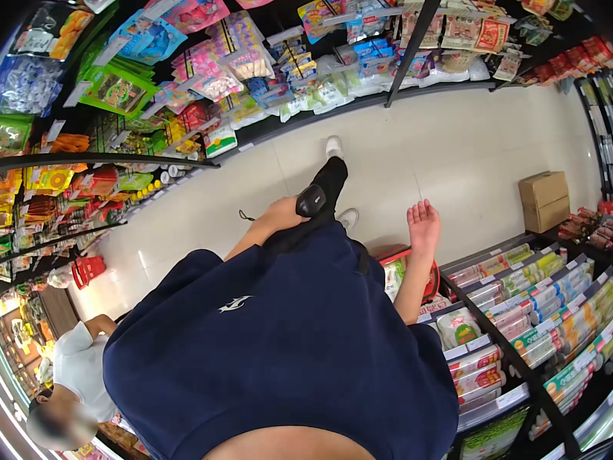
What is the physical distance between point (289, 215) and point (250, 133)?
1.006 m

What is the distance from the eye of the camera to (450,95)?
3.613ft

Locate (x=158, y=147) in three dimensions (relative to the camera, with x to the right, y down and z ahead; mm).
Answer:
(-812, -471, 1065)

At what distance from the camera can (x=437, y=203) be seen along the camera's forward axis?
130.7cm

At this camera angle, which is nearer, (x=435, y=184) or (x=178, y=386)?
(x=178, y=386)

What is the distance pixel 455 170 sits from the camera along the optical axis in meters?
1.232

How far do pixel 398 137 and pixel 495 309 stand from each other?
3.614ft

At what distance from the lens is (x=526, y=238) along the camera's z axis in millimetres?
1144

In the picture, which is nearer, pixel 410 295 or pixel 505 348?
pixel 410 295

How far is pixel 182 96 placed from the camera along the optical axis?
75.3 cm

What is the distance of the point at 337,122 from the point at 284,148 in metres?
0.370

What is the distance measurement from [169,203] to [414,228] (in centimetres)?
173.7

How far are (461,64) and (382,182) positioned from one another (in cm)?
90.2

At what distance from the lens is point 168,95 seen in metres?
0.695

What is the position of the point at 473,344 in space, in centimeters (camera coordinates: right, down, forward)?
(62.0, 41.0, 63.4)

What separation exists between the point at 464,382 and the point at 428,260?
22.80 inches

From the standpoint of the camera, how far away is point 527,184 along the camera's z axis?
1020 mm

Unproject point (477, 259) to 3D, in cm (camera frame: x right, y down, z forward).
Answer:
(109.7, 16.9, 121.9)

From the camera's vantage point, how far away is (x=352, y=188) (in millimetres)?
1467

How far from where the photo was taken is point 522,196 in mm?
1117

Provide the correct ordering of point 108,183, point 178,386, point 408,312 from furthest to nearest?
point 108,183
point 408,312
point 178,386

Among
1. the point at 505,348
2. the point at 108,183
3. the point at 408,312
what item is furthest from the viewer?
the point at 108,183

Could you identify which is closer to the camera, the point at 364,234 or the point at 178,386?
the point at 178,386
